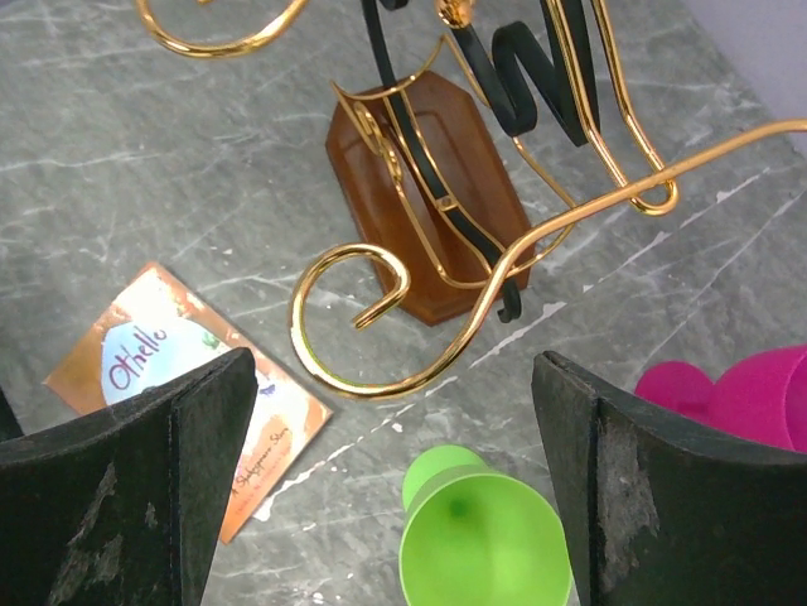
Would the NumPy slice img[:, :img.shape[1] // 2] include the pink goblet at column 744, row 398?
no
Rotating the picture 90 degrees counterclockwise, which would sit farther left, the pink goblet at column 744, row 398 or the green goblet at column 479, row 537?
the pink goblet
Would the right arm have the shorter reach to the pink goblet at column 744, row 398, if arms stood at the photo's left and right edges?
yes
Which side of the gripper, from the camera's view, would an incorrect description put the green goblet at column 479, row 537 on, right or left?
left
